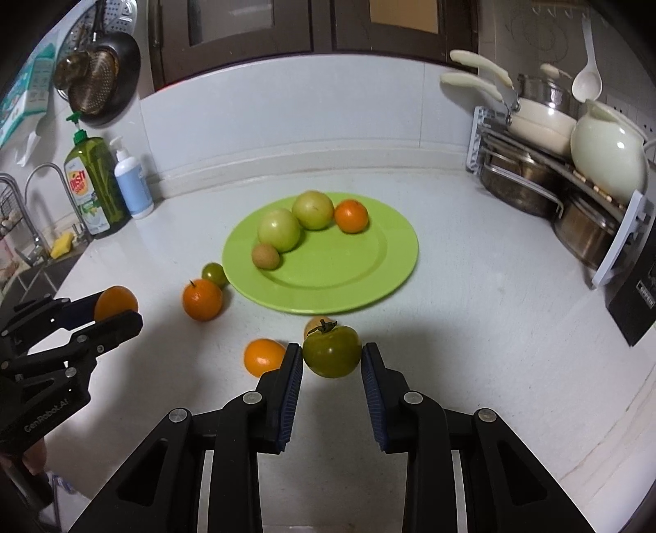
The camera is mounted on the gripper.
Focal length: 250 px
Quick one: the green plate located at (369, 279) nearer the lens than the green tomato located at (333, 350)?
no
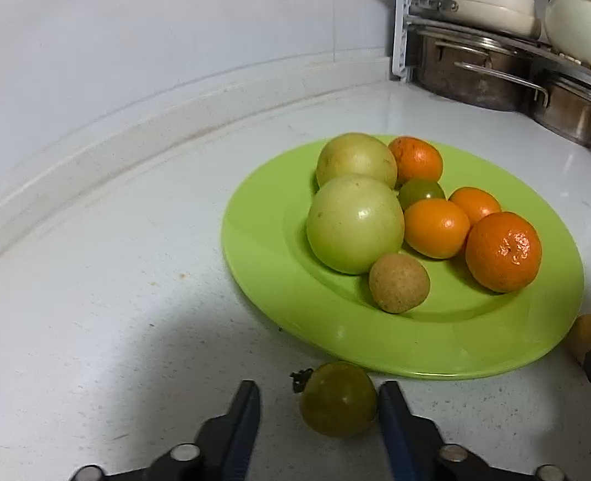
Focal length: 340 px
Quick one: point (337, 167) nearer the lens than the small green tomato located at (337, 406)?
no
